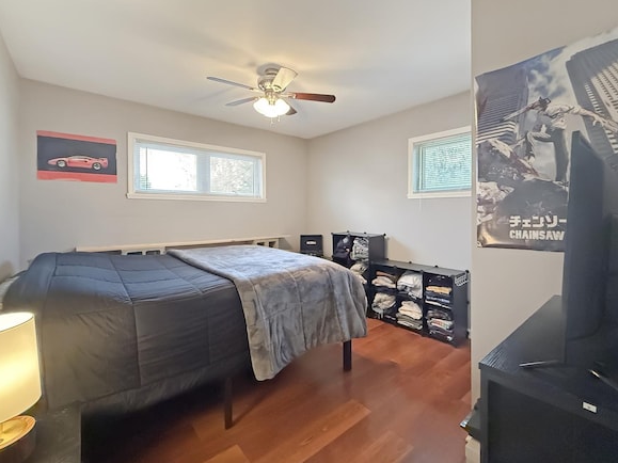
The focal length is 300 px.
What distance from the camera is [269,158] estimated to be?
4.45 m

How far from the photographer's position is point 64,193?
301cm

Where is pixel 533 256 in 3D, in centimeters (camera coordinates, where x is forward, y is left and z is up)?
(143, -107, -12)

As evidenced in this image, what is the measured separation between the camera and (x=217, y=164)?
159 inches

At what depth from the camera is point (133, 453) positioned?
5.04 feet

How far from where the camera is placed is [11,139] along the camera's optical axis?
245 cm

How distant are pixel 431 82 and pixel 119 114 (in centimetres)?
324

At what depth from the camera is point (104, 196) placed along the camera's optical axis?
126 inches

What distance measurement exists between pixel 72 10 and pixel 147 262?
173 centimetres

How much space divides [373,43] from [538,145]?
139 centimetres

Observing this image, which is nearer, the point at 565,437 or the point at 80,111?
the point at 565,437

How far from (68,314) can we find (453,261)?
3.17 m

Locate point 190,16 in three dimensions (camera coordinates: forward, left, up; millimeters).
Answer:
(1889, 740, 1345)

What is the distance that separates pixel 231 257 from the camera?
8.70 ft

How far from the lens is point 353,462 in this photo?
4.88 feet

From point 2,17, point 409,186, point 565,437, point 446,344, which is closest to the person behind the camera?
point 565,437

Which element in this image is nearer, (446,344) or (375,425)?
(375,425)

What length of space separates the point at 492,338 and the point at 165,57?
297 centimetres

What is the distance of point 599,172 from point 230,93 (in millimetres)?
3013

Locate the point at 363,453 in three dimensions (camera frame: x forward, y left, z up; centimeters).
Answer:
(154, -28, -115)

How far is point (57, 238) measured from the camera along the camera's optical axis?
297 cm

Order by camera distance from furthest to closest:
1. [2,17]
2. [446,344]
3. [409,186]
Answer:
[409,186] → [446,344] → [2,17]

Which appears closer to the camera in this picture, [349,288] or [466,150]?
[349,288]
